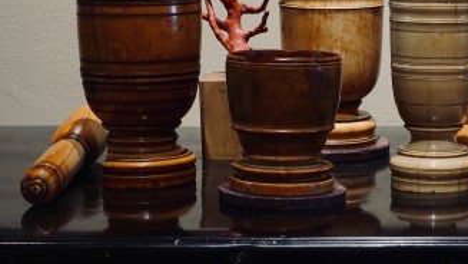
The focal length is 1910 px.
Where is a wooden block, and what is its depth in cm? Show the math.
Position in the image: (216, 119)
Edges: (209, 73), (222, 158)
Apparent span = sqrt((222 - 209)^2 + (158 - 73)^2) = 86 px
True span: about 7.3 cm
Depth = focal length * true span / apparent span = 1910 * 7.3 / 86 = 162.1 cm
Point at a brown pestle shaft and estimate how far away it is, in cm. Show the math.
Position in the image: (65, 157)
Edges: (27, 200), (98, 118)
Apparent span = sqrt((98 - 27)^2 + (200 - 118)^2) = 108 px
True span: about 8.7 cm
Depth = focal length * true span / apparent span = 1910 * 8.7 / 108 = 153.9 cm
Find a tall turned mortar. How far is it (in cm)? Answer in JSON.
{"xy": [142, 63], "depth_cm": 148.6}
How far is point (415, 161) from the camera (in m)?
1.523
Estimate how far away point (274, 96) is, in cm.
143.1
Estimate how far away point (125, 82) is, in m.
1.487
